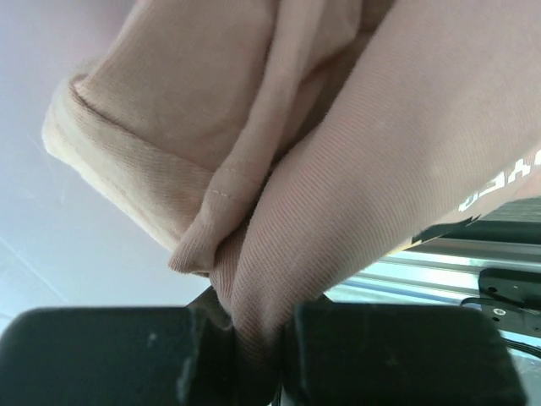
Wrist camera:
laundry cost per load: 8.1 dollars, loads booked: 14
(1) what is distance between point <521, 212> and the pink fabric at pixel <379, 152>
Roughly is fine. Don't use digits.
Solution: Twenty-one centimetres.
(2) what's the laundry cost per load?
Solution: it's 8.1 dollars per load.
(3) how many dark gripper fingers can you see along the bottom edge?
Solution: there are two dark gripper fingers.
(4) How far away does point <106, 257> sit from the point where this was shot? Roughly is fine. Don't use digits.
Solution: Twenty-six centimetres.
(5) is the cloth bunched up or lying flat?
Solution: it's bunched up, pinched together at the bottom.
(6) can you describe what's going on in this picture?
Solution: a gripper with two dark fingers is holding a piece of pinkish-beige ribbed fabric, which fans out above it in folds. there's a pale, smooth surface on the left, and some metal rails and black parts on the lower right. a bit of white lettering shows at the right edge.
